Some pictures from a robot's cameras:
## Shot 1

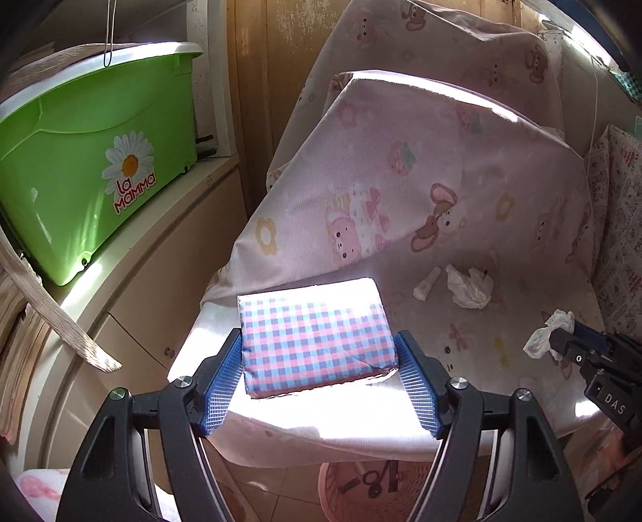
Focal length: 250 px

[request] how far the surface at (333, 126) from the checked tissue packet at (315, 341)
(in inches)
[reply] 7.1 inches
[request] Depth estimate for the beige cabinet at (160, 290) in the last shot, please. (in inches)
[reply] 13.7 inches
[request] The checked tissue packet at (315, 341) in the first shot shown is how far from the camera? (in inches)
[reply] 4.2 inches
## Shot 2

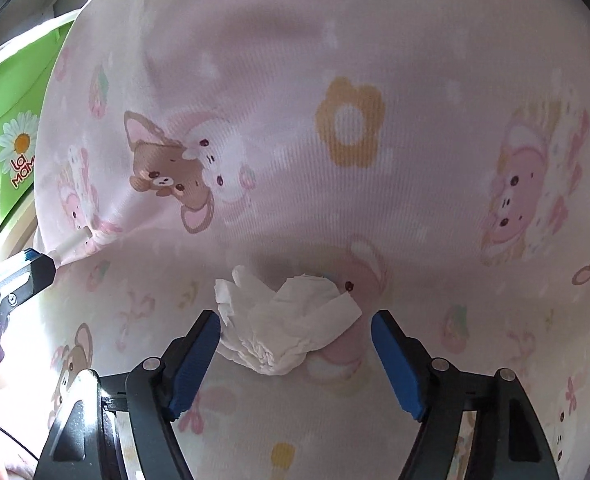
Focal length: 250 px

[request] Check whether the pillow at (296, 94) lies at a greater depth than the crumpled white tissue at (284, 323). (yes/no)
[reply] No
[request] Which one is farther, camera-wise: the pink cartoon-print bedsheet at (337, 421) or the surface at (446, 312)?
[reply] The surface at (446, 312)
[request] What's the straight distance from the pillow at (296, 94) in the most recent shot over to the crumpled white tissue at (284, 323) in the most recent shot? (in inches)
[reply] 3.9 inches
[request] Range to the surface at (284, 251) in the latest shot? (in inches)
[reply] 5.5 inches
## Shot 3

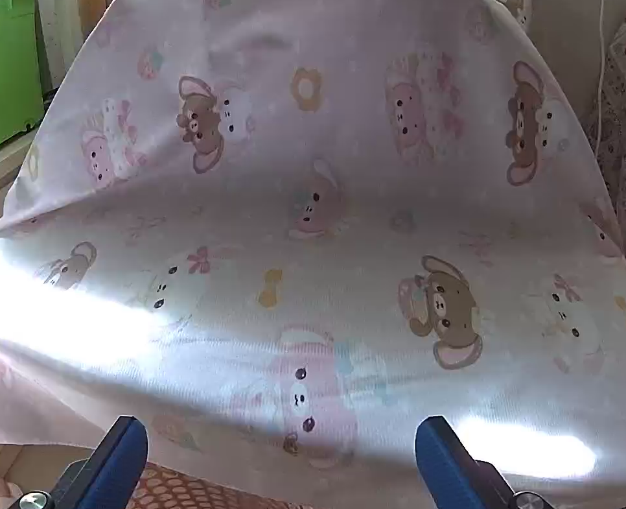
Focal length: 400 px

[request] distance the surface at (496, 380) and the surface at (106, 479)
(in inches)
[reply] 7.3 inches
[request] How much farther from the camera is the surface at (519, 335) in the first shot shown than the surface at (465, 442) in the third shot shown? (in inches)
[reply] 1.8 inches
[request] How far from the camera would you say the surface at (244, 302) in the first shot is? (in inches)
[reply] 4.6 inches
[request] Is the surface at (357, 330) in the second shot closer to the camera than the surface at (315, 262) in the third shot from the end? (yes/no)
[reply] Yes
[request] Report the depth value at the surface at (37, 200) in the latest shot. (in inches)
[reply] 12.0 inches
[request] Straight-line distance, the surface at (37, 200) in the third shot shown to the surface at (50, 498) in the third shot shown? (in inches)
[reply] 13.1 inches
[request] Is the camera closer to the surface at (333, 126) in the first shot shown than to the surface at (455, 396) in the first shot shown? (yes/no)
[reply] No
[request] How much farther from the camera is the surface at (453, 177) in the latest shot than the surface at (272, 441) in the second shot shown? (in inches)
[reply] 8.3 inches
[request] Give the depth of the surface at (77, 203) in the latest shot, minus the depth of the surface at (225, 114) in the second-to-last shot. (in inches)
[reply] 9.2 inches
